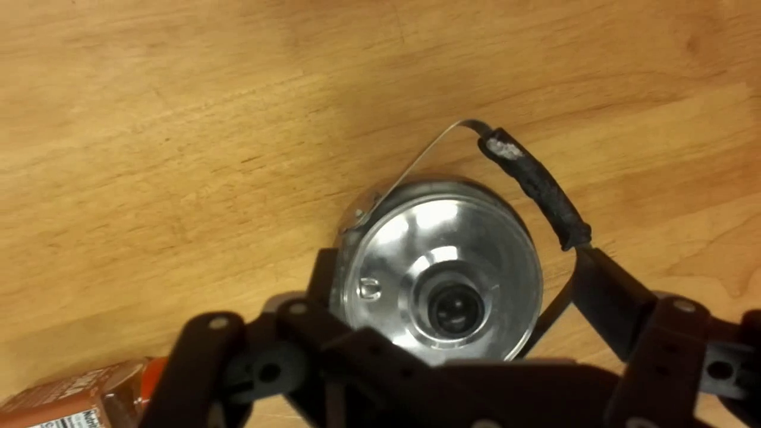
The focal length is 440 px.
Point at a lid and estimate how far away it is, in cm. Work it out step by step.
Position in the image: (442, 284)
Endpoints: (362, 231), (537, 314)
Size in the image = sqrt((537 - 362)^2 + (314 - 231)^2) = 194 px
Real size ≈ 9.9 cm
Depth = focal length * real size / size in the image = 440 * 9.9 / 194 = 22.5 cm
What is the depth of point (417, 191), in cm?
21.0
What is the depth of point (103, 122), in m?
0.25
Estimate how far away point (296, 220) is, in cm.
27.2
